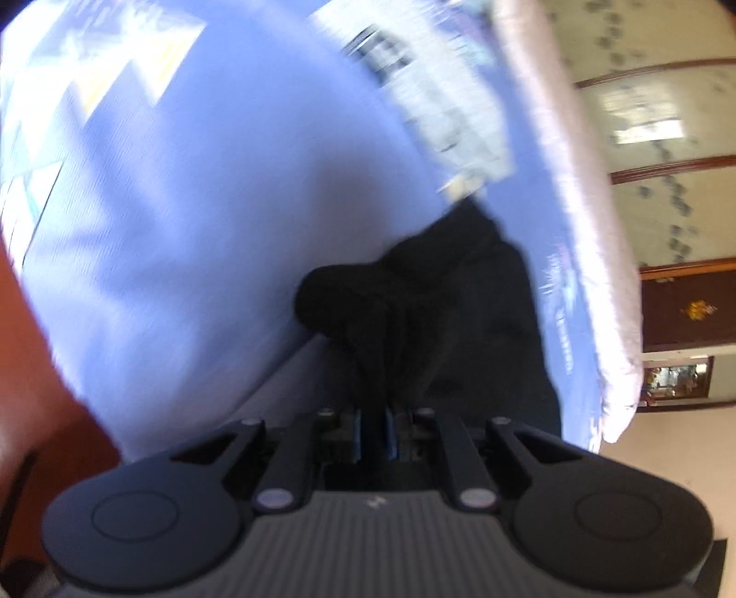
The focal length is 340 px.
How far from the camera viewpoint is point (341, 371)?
0.22 metres

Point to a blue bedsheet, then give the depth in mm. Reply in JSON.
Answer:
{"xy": [207, 193], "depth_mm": 162}

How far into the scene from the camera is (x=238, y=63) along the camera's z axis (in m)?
0.17

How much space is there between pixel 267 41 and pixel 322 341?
0.764ft

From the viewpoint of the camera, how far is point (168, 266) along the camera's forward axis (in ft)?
0.48

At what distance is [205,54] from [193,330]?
18.0cm

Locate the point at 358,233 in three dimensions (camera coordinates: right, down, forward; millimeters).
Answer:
(-14, -60, 247)

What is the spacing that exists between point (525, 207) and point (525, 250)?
90mm

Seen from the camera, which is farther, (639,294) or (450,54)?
(639,294)

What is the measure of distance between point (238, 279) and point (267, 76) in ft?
0.50

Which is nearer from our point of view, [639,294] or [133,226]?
[133,226]

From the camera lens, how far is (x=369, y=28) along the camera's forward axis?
0.780ft

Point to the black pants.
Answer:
[442,295]

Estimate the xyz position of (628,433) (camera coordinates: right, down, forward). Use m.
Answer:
(1.765, 0.832, 1.818)

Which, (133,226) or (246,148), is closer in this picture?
(133,226)

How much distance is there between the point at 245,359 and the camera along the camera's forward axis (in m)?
0.17

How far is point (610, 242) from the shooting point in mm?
944

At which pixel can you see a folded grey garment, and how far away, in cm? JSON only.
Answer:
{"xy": [437, 101], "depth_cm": 29.3}

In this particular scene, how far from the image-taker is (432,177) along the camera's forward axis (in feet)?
1.08

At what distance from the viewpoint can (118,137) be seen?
0.12 m
